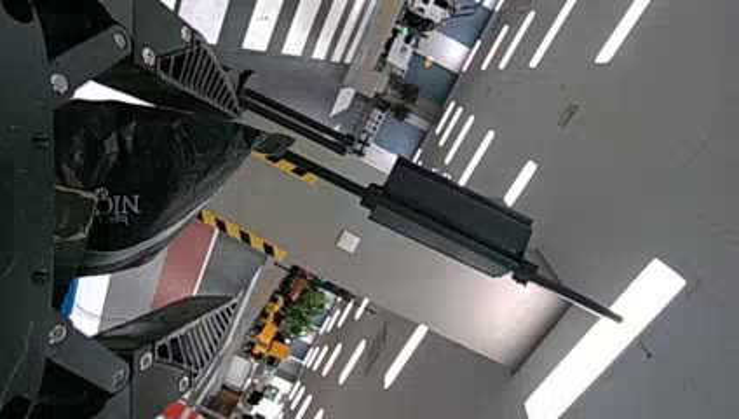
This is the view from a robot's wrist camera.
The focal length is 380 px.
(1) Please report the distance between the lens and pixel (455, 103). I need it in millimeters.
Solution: 9845mm
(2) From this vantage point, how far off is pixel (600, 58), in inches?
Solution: 147.0in
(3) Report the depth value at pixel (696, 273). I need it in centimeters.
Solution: 178.7cm
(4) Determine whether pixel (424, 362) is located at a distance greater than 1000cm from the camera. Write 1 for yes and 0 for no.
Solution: 0
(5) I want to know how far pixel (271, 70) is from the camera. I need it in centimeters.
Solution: 291.3cm
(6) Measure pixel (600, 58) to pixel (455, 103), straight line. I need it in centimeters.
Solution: 623.0cm
